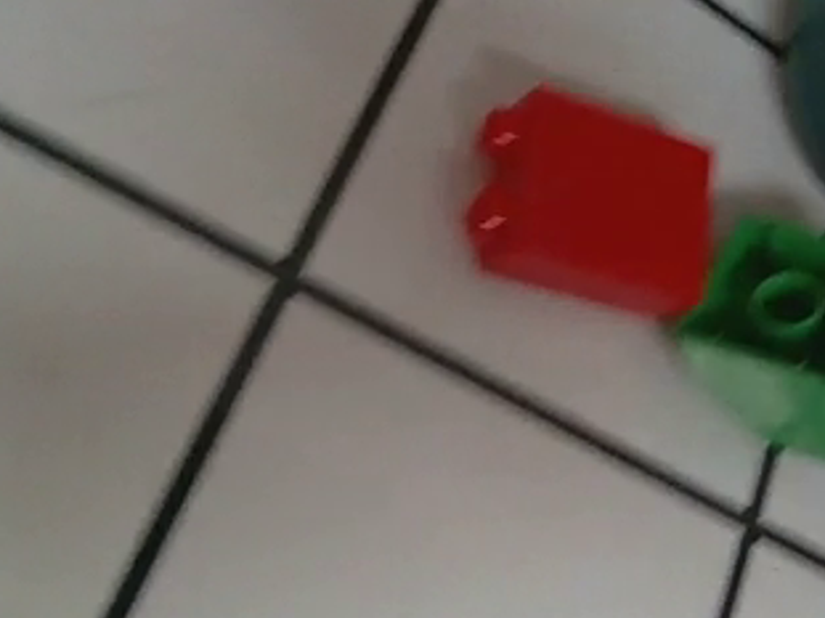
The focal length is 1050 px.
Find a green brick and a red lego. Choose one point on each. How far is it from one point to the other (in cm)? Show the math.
Green brick: at (789, 330), depth ≈ 18.8 cm
Red lego: at (590, 210), depth ≈ 18.2 cm
Difference in the image plane ≈ 4.2 cm
Depth difference = 18.8 − 18.2 = 0.6 cm
Total distance = √(difference in the image plane² + depth difference²) = √(4.2² + 0.6²) = 4.2 cm
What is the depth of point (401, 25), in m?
0.191
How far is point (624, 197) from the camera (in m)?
0.186
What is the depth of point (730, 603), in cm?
19.6
